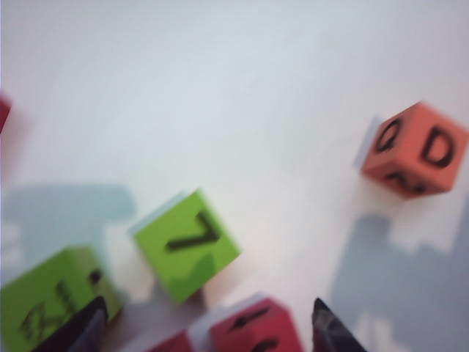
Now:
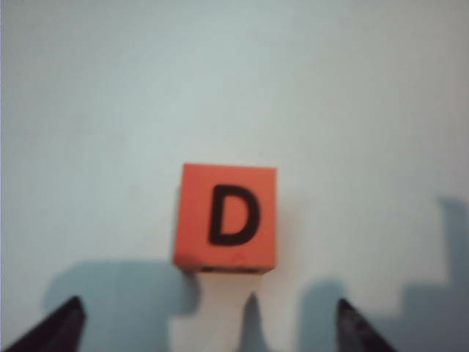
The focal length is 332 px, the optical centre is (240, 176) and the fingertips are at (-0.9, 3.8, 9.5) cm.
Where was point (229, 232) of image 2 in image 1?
[432, 159]
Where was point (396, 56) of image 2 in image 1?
out of view
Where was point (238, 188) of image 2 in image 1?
[446, 133]
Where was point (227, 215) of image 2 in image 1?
[434, 148]
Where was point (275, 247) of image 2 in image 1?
[455, 179]
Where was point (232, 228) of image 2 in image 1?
[434, 156]
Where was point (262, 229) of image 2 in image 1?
[452, 164]
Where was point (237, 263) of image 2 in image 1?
[431, 180]
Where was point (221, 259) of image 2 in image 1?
[422, 174]
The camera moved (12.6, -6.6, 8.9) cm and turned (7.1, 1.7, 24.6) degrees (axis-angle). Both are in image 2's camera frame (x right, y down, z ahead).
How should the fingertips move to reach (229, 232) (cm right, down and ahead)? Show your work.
In image 1: (432, 159)
Lens distortion: small
With the camera's turn undone = (432, 159) rotated by (-7.1, -1.7, -24.6) degrees = (402, 125)
Parallax in x = 402 - 229 = 173 px
Pixels from centre = 402 - 240 = 162 px
Depth = (focal length · move right - pixels from centre · move ahead) / parallax = (332 · 12.6 - 162 · 8.9) / 173 = (4183.2 - 1441.8) / 173 = 2741.4 / 173 = 15.8 cm
Right of the camera = (x - centre x) · depth / focal length = (229 - 240) · 15.8 / 332 = -0.5 cm
Down from the camera = (y - centre y) · depth / focal length = (232 - 176) · 15.8 / 332 = 2.7 cm
From the fingertips = (right, down, depth) - fingertips = (-0.5, 2.7, 15.8) - (-0.9, 3.8, 9.5) = (0.4, -1.1, 6.3) cm
Between the fingers? no
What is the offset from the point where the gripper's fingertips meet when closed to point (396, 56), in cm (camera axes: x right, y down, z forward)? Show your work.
In image 1: out of view, so can't triangulate
Depth ≈ 27.1 cm
Right of the camera ≈ 12.6 cm
Down from the camera ≈ -9.7 cm
From the fingertips = (right, down, depth) - fingertips = (12.6, -9.7, 27.1) - (-0.9, 3.8, 9.5) = (13.5, -13.5, 17.6) cm
Between the fingers? no
